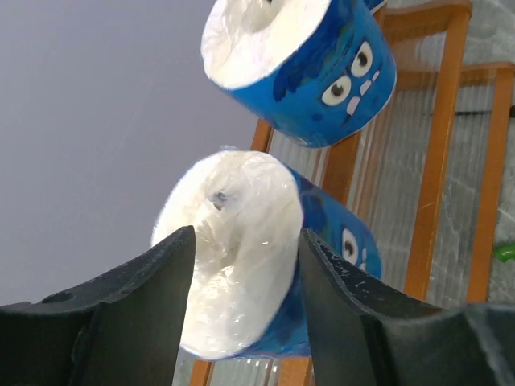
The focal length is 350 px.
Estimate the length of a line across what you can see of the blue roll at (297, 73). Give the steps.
True size ≈ 13.6 cm
Opposite edges: (207, 73), (395, 73)
Size in the image = 395 - 207 = 188 px
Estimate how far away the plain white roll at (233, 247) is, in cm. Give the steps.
True size ≈ 10.0 cm
Opposite edges: (207, 156), (259, 336)
Size in the image = √((259 - 207)² + (336 - 156)²) = 187 px
Depth = focal length × true size / size in the image = 350 × 10.0 / 187 = 18.7 cm
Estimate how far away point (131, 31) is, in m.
0.424
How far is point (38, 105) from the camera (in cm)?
37.8
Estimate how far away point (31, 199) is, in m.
0.403
